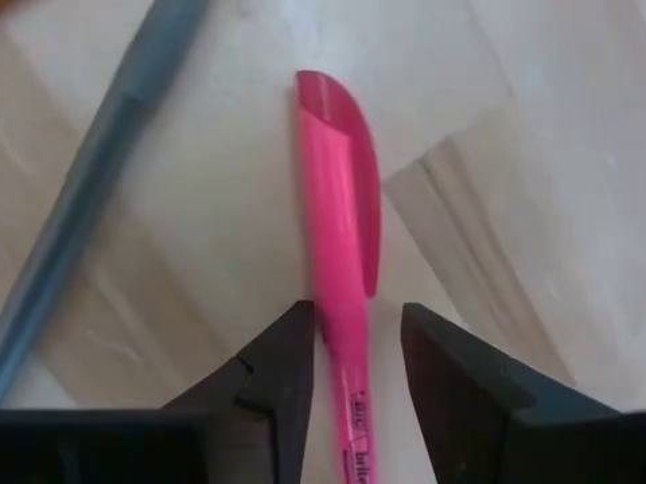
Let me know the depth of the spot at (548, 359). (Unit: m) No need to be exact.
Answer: 0.12 m.
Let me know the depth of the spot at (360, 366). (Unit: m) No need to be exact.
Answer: 0.10 m.
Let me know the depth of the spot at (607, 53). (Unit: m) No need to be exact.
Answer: 0.11 m.
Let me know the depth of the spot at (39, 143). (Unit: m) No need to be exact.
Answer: 0.08 m.
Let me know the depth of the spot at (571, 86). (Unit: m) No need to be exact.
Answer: 0.11 m.
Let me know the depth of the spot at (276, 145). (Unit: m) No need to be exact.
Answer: 0.09 m.
